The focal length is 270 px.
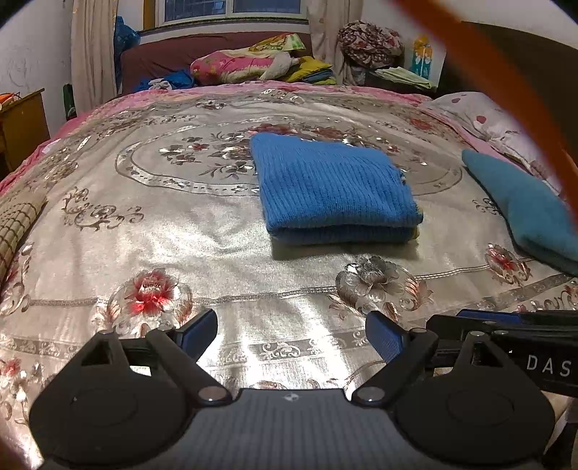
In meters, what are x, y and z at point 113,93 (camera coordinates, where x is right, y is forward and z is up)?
(-1.446, 1.557, 1.286)

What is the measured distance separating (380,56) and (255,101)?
1455mm

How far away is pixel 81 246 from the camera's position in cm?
24.4

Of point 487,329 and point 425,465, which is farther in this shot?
point 487,329

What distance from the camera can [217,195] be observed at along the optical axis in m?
0.325

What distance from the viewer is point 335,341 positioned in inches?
7.85

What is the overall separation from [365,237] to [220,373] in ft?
0.624

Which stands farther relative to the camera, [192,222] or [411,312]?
[192,222]

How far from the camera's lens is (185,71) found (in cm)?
155.2

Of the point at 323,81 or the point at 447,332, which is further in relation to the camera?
the point at 323,81

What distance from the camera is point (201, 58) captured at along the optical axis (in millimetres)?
1463

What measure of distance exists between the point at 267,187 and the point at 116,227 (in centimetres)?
18.2

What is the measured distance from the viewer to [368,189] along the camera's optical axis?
262mm

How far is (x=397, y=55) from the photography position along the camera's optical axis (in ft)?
4.933

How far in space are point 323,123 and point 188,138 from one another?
319 millimetres

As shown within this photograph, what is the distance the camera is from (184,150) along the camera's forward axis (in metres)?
0.438

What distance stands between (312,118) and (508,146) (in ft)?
1.950

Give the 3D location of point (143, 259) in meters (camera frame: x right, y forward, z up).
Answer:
(-0.146, 0.241, -0.007)

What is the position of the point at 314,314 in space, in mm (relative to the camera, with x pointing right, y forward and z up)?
(19, 215, -51)

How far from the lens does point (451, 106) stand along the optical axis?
0.779 metres

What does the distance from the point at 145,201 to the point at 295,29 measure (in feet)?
7.160

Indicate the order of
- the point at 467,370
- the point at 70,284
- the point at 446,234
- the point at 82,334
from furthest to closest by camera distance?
1. the point at 446,234
2. the point at 70,284
3. the point at 82,334
4. the point at 467,370

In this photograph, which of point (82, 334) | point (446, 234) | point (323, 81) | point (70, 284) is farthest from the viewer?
point (323, 81)
